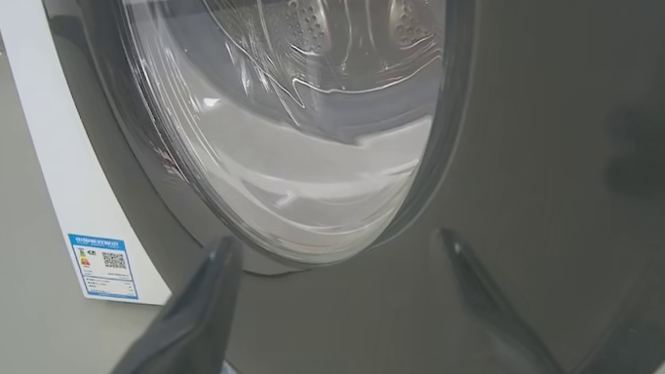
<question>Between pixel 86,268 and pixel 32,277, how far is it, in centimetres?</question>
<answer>Somewhere around 14.0 centimetres.</answer>
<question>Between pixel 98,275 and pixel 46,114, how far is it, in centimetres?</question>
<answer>Somewhere around 21.9 centimetres.</answer>
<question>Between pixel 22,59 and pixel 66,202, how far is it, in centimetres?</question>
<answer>Somewhere around 16.3 centimetres.</answer>
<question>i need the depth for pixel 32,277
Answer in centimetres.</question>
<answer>Pixel 32,277 sits about 66.7 centimetres away.</answer>
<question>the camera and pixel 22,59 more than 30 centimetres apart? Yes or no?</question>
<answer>Yes.</answer>
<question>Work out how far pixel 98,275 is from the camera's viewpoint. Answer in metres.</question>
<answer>About 0.594 metres.</answer>
